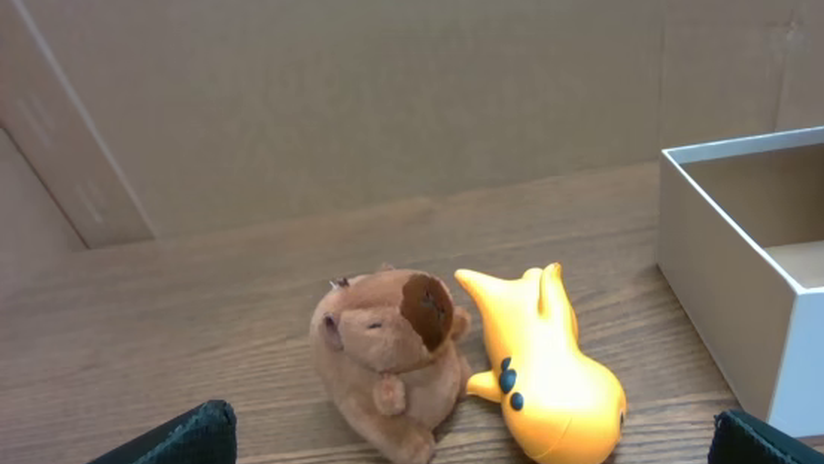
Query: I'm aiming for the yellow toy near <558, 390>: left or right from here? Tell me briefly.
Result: The yellow toy near <558, 390>? right.
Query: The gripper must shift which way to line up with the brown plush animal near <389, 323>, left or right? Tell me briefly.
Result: That's left.
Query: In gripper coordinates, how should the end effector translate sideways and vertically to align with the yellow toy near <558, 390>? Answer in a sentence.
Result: It's 39 mm right and 92 mm down in the gripper's frame.
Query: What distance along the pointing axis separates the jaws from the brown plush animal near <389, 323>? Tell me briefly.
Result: Something like 135 mm.
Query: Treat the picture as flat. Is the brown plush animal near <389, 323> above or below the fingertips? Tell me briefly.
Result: The brown plush animal near <389, 323> appears above the fingertips in the picture.
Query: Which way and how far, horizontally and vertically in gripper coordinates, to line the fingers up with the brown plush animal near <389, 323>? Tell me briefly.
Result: Shift 45 mm left and 67 mm down.
